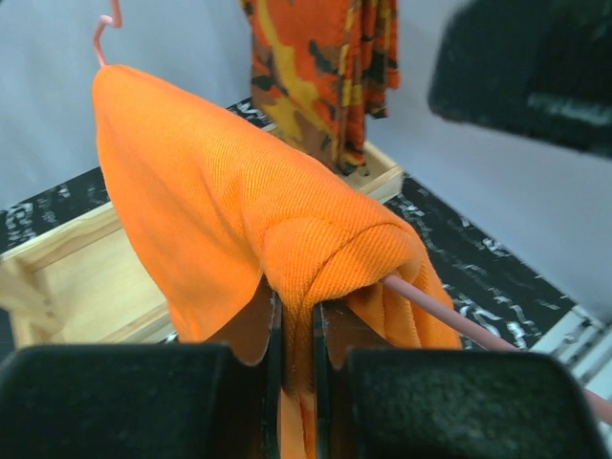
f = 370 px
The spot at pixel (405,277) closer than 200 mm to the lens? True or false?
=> True
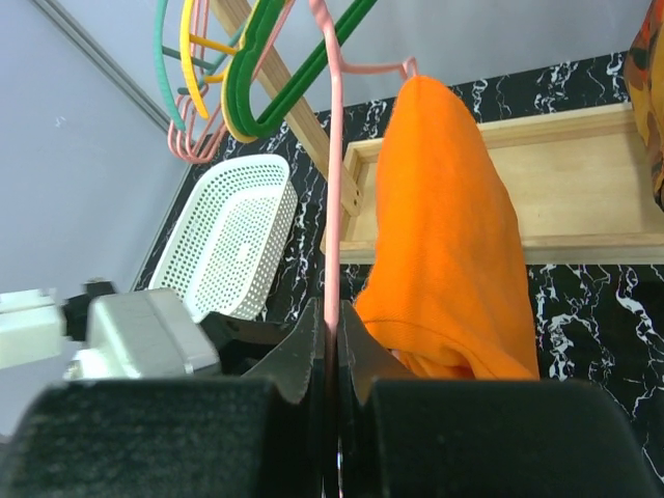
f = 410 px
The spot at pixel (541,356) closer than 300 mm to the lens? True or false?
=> False
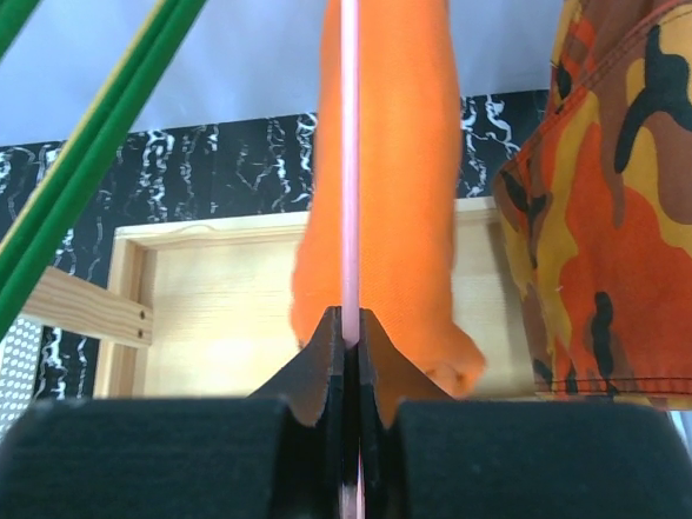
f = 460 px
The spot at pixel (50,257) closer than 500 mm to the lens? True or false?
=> True
